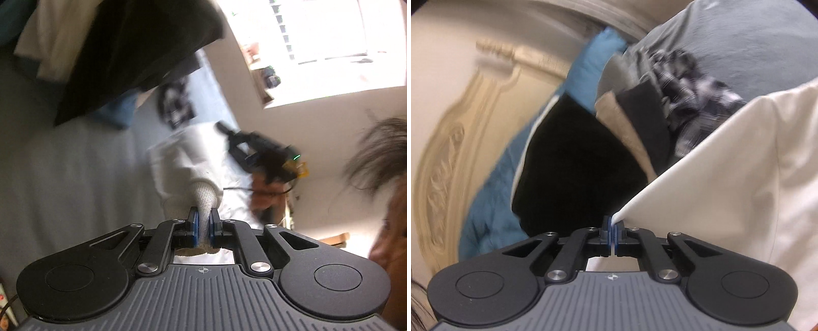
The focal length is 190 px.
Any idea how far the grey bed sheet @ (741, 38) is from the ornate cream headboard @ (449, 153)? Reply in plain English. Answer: The Euclidean distance from the grey bed sheet @ (741, 38) to the ornate cream headboard @ (449, 153) measures 121.9 centimeters.
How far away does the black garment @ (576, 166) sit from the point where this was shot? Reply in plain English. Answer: The estimated depth of the black garment @ (576, 166) from the camera is 30.3 centimeters.
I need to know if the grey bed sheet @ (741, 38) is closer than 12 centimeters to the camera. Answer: no
